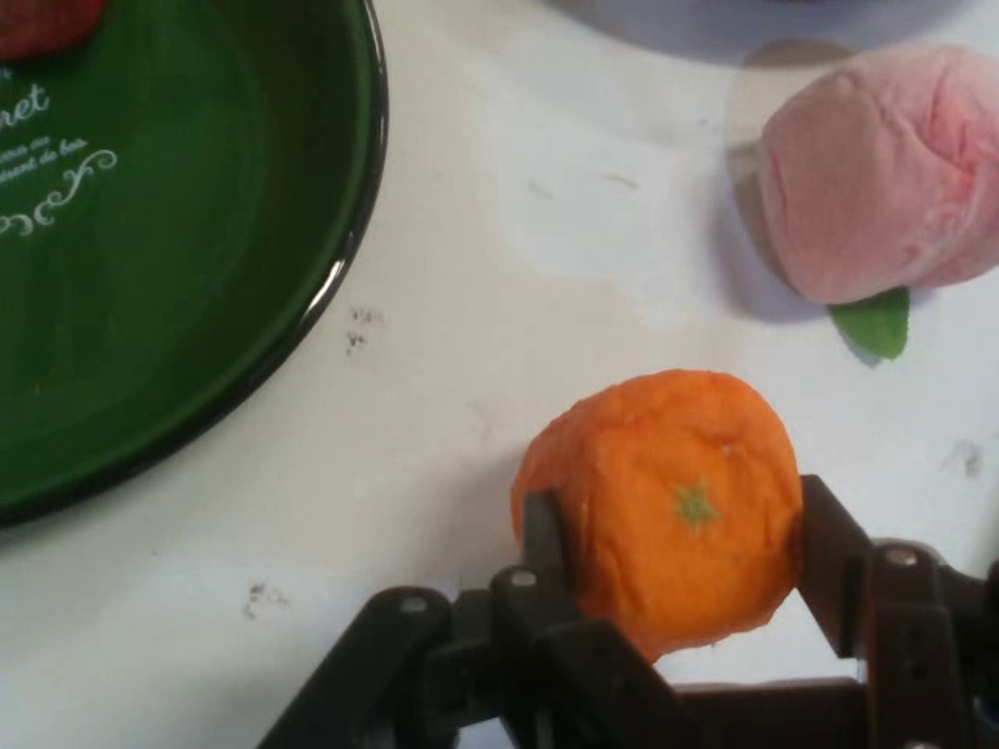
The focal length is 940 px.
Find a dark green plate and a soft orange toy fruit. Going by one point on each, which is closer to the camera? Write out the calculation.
Dark green plate: pixel (192, 156), depth ≈ 26.5 cm
Soft orange toy fruit: pixel (671, 467), depth ≈ 16.8 cm
Comparison: 16.8 < 26.5
Closer: soft orange toy fruit
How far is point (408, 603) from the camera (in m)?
0.134
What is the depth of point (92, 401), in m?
0.240
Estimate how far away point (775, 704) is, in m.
0.110
